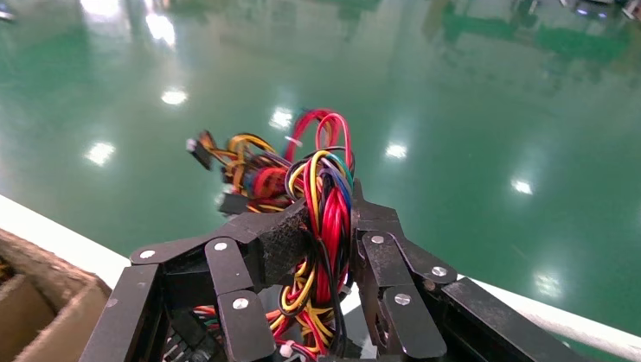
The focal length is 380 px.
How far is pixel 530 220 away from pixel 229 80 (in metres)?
1.859

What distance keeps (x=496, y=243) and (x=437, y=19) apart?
2.572 metres

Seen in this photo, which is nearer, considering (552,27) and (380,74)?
(380,74)

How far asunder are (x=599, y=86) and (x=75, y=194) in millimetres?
3328

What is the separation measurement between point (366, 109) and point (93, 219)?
1.527 m

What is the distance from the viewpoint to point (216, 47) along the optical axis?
272.7 cm

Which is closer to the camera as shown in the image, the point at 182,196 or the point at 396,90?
the point at 182,196

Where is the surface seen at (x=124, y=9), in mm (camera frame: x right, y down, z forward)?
(-1621, -1427, 3082)

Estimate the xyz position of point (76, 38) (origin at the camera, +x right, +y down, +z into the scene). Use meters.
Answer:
(-1.730, -1.013, 2.624)

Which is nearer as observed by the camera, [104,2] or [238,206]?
[238,206]

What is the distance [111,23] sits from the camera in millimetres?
2851

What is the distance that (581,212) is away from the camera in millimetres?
1763

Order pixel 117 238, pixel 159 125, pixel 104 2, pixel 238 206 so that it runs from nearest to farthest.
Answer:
1. pixel 238 206
2. pixel 117 238
3. pixel 159 125
4. pixel 104 2

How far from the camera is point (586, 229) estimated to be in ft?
5.534

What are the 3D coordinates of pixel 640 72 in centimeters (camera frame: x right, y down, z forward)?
(247.8, -84.5, 296.2)

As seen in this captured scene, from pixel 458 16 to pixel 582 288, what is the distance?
2867 millimetres

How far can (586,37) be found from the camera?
3407 mm

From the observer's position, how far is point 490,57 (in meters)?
2.926

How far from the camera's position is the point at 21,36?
256.6 cm

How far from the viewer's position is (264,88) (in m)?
2.355

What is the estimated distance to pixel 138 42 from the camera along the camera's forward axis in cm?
266.5

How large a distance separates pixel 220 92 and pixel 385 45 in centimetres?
140.7

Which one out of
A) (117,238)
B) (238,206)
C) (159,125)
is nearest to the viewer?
(238,206)
